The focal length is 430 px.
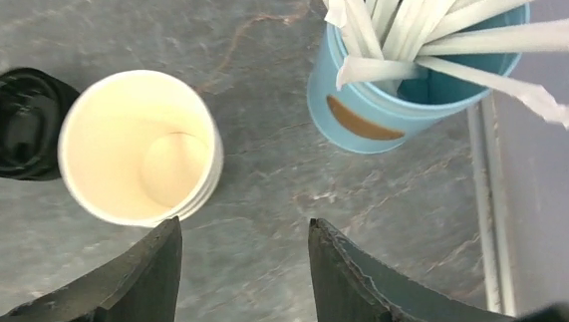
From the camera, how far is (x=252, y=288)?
368mm

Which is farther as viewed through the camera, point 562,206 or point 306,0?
point 306,0

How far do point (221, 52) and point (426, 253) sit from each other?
25.4 centimetres

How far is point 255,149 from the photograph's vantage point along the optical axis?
15.12 inches

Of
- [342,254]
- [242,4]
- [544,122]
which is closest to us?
[342,254]

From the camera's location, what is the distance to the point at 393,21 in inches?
11.38

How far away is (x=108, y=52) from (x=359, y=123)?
24.6 centimetres

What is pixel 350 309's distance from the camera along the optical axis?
3.44 inches

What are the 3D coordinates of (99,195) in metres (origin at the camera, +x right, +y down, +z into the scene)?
(-0.112, 0.021, 0.250)

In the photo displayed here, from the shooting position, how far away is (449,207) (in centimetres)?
38.4

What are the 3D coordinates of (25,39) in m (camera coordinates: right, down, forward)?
(-0.245, -0.115, 0.390)

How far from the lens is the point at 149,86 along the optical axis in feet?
0.845

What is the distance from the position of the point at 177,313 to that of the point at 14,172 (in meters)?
0.176

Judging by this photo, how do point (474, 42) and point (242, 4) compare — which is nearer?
point (474, 42)

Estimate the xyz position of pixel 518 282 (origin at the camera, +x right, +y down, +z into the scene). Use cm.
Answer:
(19.8, 10.4, 37.8)

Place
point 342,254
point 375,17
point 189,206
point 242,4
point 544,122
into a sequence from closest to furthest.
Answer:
1. point 342,254
2. point 189,206
3. point 375,17
4. point 544,122
5. point 242,4

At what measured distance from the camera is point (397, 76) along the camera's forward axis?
0.264 meters

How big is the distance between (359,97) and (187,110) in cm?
10.7

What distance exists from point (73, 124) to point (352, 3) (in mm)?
164

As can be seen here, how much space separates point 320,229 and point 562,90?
0.977 ft

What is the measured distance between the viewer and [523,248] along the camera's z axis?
1.242 ft

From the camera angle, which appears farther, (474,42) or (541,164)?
(541,164)

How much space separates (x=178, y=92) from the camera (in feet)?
0.832
